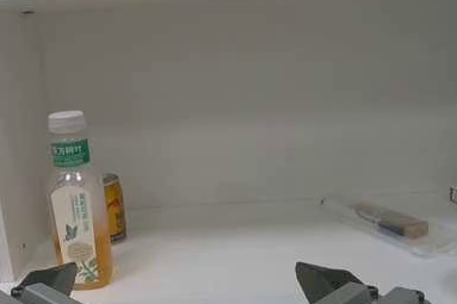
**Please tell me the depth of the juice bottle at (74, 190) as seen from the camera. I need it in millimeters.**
Its depth is about 510 millimeters.

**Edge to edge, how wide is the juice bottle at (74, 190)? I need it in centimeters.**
I'd say 6 centimeters.

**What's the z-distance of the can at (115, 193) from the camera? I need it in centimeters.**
Approximately 64 centimeters.

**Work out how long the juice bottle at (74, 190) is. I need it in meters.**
Maybe 0.20 meters.

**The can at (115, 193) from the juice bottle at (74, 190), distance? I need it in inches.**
Approximately 5 inches.

